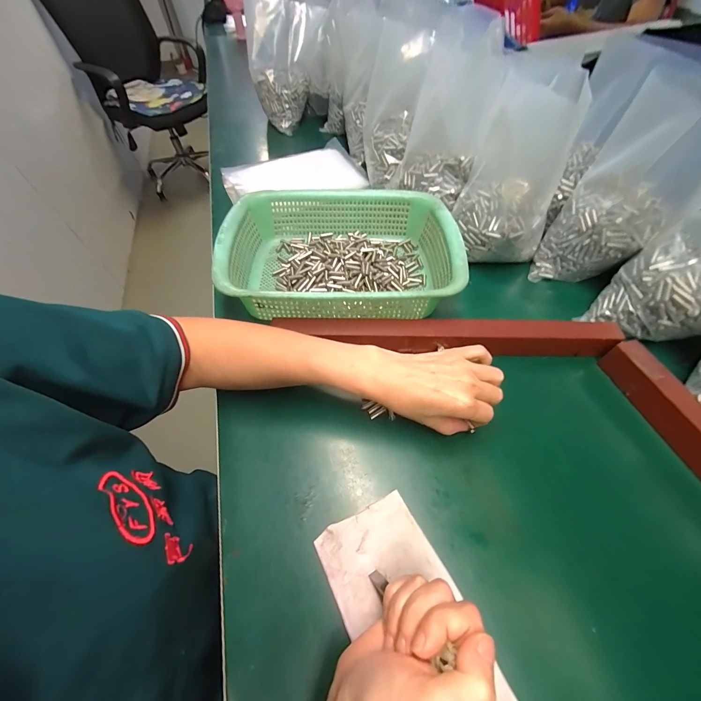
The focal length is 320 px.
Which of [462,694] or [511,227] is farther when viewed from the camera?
[511,227]

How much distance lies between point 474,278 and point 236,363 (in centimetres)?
36.8

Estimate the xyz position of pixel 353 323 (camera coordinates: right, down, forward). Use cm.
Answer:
(0.4, -3.2, 36.9)

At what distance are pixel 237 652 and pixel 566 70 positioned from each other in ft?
2.107

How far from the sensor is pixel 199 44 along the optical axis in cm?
154.4

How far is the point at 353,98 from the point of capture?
0.622 m

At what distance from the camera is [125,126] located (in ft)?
5.422

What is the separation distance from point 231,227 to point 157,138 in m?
2.102

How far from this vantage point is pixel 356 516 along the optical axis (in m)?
0.283

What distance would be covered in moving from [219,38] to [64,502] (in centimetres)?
165.4

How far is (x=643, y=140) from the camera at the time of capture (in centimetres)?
33.7

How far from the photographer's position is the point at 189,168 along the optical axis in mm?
2016

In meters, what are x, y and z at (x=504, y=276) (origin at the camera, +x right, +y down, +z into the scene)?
(0.233, -0.113, 0.479)

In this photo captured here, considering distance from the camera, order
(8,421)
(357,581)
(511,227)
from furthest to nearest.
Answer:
1. (511,227)
2. (357,581)
3. (8,421)

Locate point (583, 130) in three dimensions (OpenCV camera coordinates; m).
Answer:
(0.320, -0.302, 0.435)

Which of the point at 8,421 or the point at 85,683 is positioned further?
the point at 8,421

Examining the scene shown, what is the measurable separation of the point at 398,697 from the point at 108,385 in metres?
0.245

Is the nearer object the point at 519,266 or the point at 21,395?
the point at 21,395

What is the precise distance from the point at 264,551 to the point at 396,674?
0.144 m

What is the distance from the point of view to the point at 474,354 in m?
0.296

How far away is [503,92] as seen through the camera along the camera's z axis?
0.370 metres

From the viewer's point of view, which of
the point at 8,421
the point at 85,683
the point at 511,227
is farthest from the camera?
the point at 511,227

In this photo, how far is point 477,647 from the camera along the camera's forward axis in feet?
0.532
